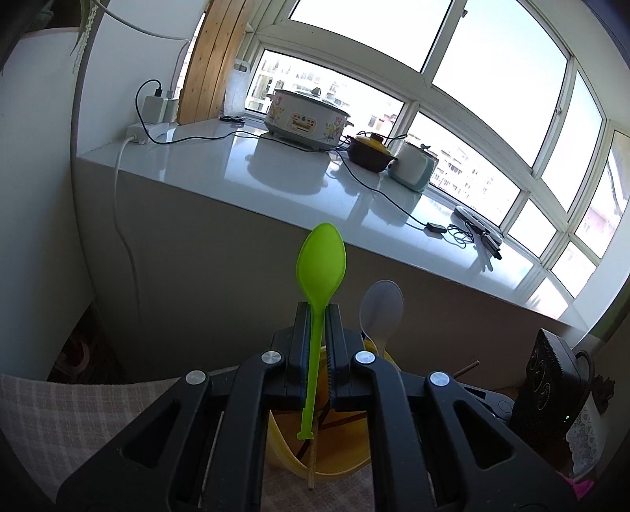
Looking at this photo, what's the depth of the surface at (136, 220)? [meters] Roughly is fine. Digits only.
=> 0.27
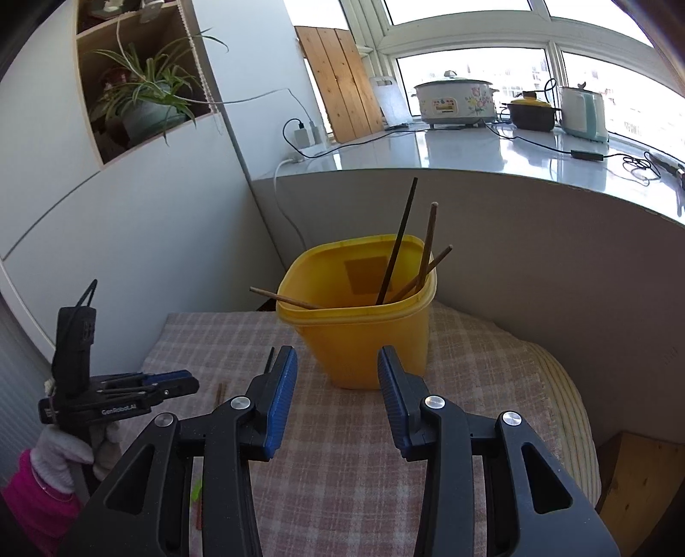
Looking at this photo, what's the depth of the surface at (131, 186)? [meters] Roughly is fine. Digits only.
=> 0.38
